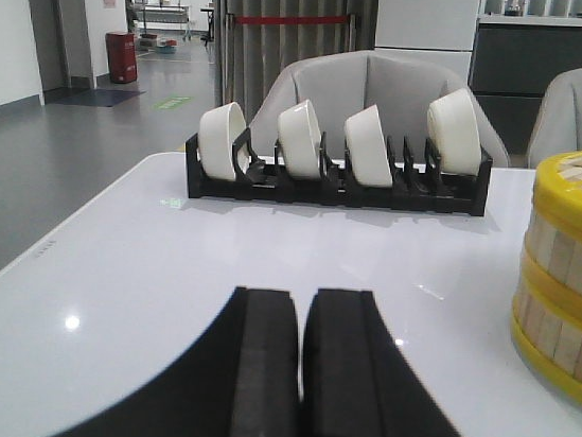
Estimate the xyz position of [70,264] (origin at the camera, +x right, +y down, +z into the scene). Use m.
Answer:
(-0.228, 0.048, 0.547)

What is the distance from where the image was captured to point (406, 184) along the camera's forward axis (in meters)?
0.738

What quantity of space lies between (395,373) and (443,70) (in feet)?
3.380

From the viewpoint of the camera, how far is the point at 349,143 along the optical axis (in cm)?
68.8

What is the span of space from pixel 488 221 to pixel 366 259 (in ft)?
0.680

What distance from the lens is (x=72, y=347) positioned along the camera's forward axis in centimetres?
42.3

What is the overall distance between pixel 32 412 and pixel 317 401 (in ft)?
1.135

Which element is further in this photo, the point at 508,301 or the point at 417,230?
the point at 417,230

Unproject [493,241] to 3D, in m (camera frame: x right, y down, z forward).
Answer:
(0.242, 0.027, 0.620)

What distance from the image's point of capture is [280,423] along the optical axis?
0.075 meters

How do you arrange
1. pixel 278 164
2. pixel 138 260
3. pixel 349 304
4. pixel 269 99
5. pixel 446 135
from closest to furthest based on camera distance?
pixel 349 304 < pixel 138 260 < pixel 446 135 < pixel 278 164 < pixel 269 99

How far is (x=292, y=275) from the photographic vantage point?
53.4 cm

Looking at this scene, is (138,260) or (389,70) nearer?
(138,260)

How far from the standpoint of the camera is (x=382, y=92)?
1047 mm

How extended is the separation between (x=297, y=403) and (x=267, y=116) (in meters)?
0.910

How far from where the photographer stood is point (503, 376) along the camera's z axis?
0.398 m

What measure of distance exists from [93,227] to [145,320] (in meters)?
0.221

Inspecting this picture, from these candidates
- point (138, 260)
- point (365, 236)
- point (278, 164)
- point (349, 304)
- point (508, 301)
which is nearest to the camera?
point (349, 304)

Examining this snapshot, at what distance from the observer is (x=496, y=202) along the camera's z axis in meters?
0.738

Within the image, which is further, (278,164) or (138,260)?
(278,164)

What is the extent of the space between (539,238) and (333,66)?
0.733 meters

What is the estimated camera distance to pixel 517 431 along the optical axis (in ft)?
1.139

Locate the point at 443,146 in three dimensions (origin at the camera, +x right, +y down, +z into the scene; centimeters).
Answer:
(20.1, -9.4, 67.8)
